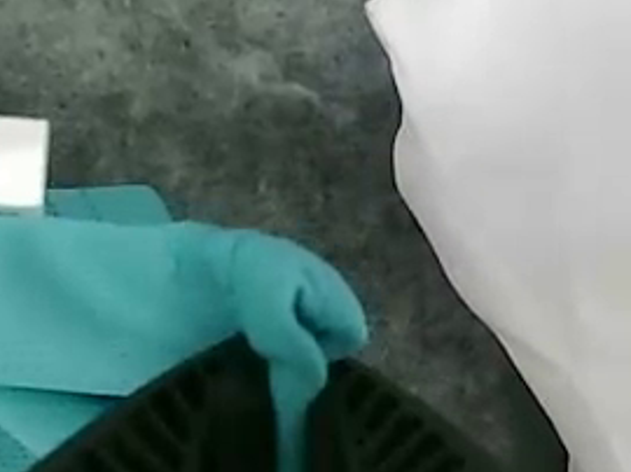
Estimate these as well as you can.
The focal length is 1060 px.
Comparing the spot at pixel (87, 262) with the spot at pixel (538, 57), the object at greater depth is the spot at pixel (538, 57).
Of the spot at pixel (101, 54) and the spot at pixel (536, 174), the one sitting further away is the spot at pixel (101, 54).
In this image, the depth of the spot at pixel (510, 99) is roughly 16.9 cm.
